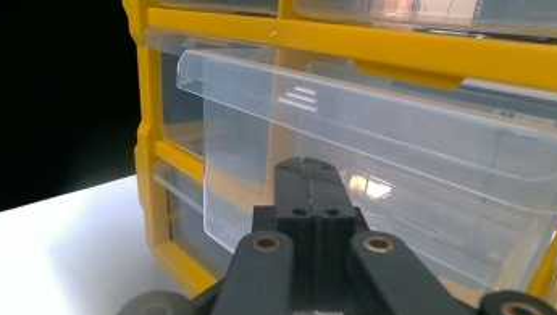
- lens-to-point at 13,268 distance: 11.5 inches.
- the point at 70,197 z distance from camera: 15.8 inches.
- viewer distance to the point at 23,285: 10.8 inches.
- real distance the point at 23,36 to the point at 231,288: 23.7 inches.
